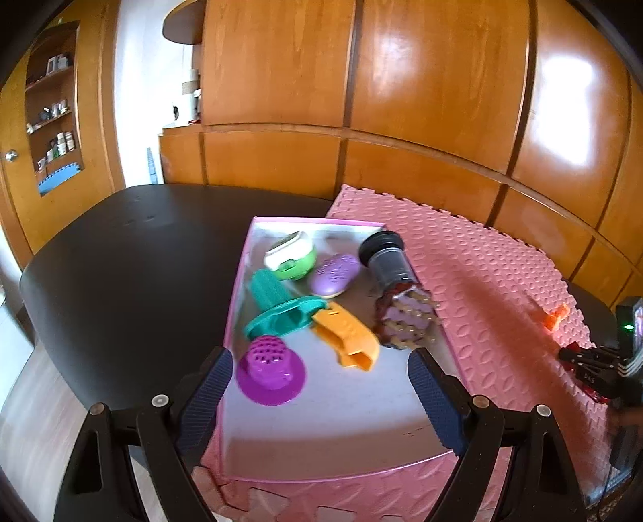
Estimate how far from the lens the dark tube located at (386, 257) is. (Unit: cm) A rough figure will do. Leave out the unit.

26

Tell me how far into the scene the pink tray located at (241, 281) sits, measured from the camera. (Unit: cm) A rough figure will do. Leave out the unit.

24

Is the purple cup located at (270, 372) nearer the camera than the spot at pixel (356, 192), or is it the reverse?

purple cup located at (270, 372)

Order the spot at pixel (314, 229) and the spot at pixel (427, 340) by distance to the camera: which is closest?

spot at pixel (427, 340)

